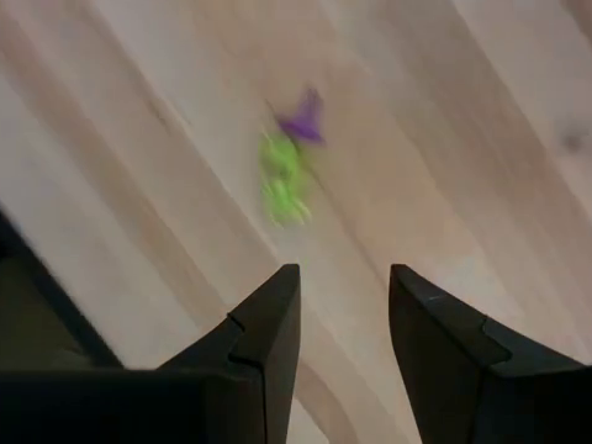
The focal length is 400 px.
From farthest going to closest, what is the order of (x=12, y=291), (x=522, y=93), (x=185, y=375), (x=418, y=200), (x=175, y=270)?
1. (x=12, y=291)
2. (x=175, y=270)
3. (x=418, y=200)
4. (x=522, y=93)
5. (x=185, y=375)

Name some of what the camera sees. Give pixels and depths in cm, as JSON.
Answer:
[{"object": "green-and-purple trinket", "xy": [286, 167], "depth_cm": 19.0}]

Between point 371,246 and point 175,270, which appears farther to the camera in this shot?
point 175,270

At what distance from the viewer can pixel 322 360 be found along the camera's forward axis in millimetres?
223

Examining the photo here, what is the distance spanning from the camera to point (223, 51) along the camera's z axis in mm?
190

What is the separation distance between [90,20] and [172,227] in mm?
113

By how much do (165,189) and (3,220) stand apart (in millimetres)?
125

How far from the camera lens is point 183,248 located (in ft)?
0.75

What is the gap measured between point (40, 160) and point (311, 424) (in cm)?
22.4

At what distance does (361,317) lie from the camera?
208 millimetres

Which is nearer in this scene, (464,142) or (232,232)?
(464,142)

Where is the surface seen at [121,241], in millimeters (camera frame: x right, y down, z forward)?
(-103, 11, 242)

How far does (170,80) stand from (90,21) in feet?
0.17

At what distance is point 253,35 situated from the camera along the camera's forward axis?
184 millimetres

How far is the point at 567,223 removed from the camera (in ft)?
0.54

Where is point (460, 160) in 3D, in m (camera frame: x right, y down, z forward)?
(0.072, -0.027, 0.171)

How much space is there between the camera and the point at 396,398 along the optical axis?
0.21 meters

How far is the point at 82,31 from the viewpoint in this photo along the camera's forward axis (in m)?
0.21
